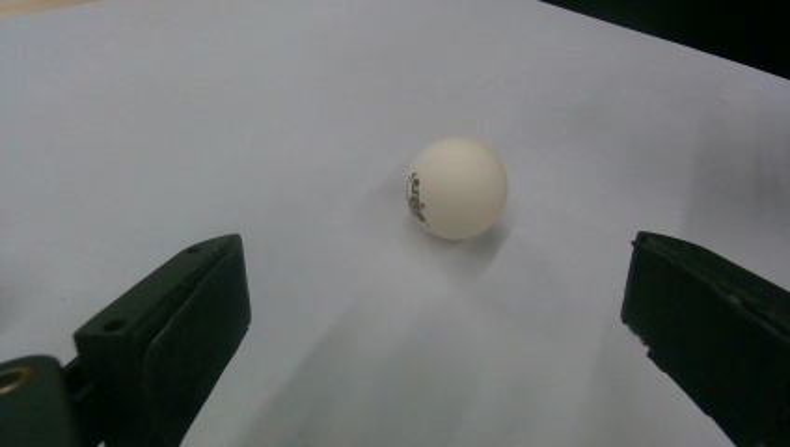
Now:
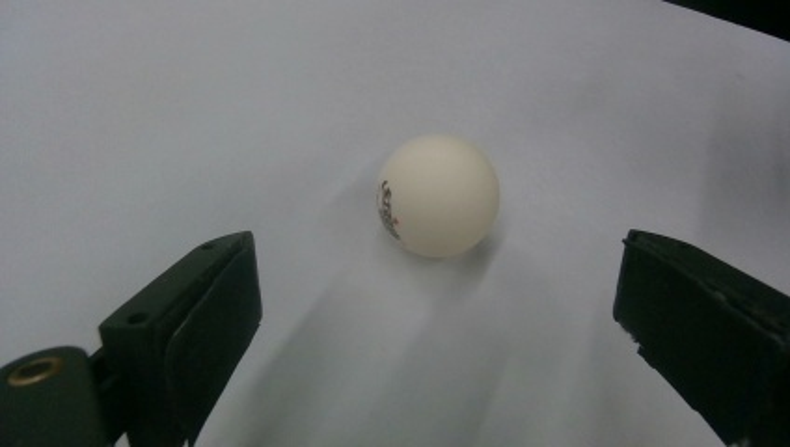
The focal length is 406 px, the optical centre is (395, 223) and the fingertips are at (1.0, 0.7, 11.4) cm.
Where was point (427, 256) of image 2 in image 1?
[447, 238]
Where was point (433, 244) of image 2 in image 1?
[453, 226]
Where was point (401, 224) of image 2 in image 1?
[427, 208]
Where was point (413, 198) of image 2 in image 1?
[437, 187]
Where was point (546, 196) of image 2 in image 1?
[549, 197]
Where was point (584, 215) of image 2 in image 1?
[582, 213]
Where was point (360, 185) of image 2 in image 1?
[388, 183]
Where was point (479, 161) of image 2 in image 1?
[492, 159]
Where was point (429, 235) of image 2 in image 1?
[450, 217]
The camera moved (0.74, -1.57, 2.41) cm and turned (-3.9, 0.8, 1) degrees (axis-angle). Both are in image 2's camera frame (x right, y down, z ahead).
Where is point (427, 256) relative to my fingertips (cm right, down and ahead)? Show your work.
Match in image 1: (447, 238)
Lens distortion: small
Corrected for the turn = (447, 238) rotated by (3.9, -0.8, -1) degrees = (441, 209)
Disparity in y = 209 − 256 = -47 px
Pixels from centre = 209 − 223 = -14 px
Depth = (focal length × move down − pixels from centre × move ahead) / disparity = (406 × (-1.57) − (-14) × 2.41) / (-47) = (-637.42 − (-33.74)) / (-47) = -603.68 / (-47) = 12.8 cm
Right of the camera = (x − centre x) × depth / focal length = (427 − 395) × 12.8 / 406 = 1.0 cm
Down from the camera = (y − centre y) × depth / focal length = (256 − 223) × 12.8 / 406 = 1.0 cm
Offset = (right, down, depth) − fingertips = (1.0, 1.0, 12.8) − (1.0, 0.7, 11.4) = (0.0, 0.3, 1.4) cm
Between the fingers? maybe
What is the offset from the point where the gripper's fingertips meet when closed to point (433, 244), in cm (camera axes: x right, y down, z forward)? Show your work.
Match in image 1: (453, 226)
Lens distortion: small
Corrected for the turn = (453, 226) rotated by (3.9, -0.8, -1) degrees = (447, 197)
Disparity in y = 197 − 244 = -47 px
Pixels from centre = 197 − 223 = -26 px
Depth = (focal length × move down − pixels from centre × move ahead) / disparity = (406 × (-1.57) − (-26) × 2.41) / (-47) = (-637.42 − (-62.66)) / (-47) = -574.76 / (-47) = 12.2 cm
Right of the camera = (x − centre x) × depth / focal length = (433 − 395) × 12.2 / 406 = 1.1 cm
Down from the camera = (y − centre y) × depth / focal length = (244 − 223) × 12.2 / 406 = 0.6 cm
Offset = (right, down, depth) − fingertips = (1.1, 0.6, 12.2) − (1.0, 0.7, 11.4) = (0.1, -0.1, 0.8) cm
Between the fingers? maybe
